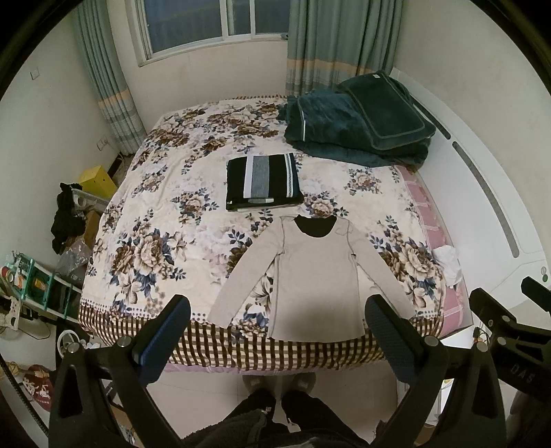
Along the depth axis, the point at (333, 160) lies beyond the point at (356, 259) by 24.4 centimeters.
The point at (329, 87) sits 128.7 centimeters from the camera.
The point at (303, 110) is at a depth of 90.3 centimeters.
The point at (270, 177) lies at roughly 74.5 centimeters from the camera.
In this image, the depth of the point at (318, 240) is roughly 73.7 centimeters.
